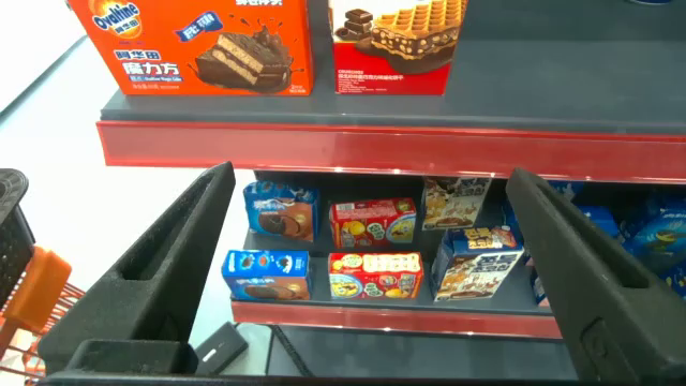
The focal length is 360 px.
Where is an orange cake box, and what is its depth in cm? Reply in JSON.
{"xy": [208, 47], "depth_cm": 27.8}
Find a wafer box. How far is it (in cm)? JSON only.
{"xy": [397, 36], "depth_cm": 26.6}
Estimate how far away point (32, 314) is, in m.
0.357
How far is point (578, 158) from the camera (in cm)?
28.9
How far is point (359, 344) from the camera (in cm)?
93.6
